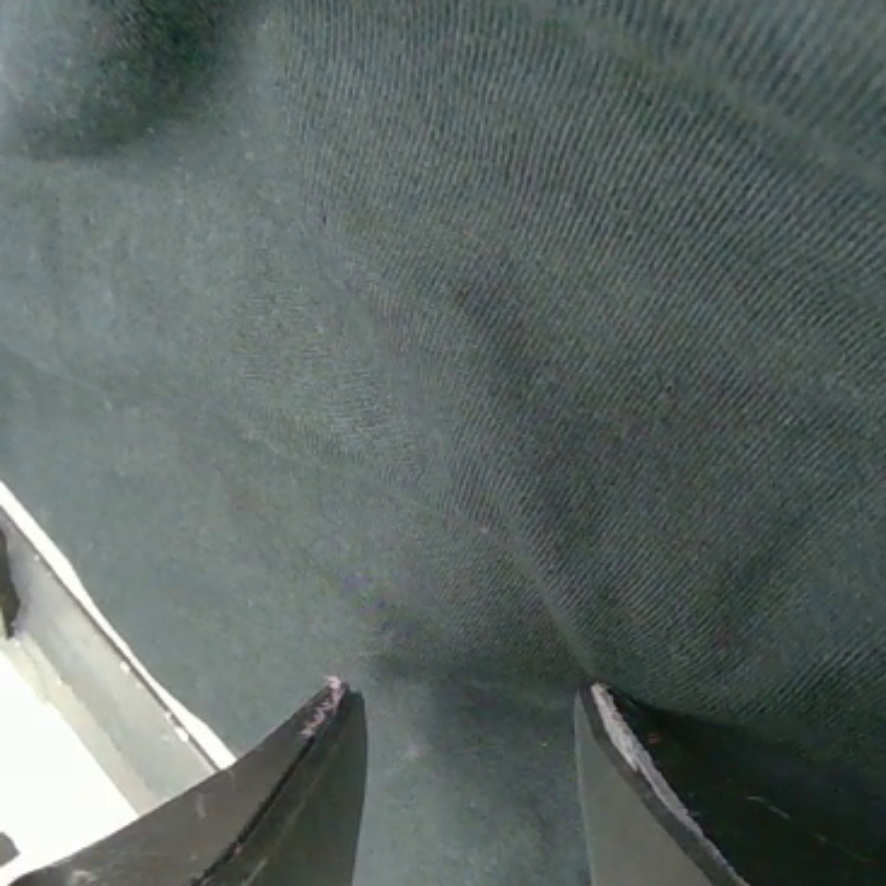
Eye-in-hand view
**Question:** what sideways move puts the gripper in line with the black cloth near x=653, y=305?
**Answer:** 1.8 cm right

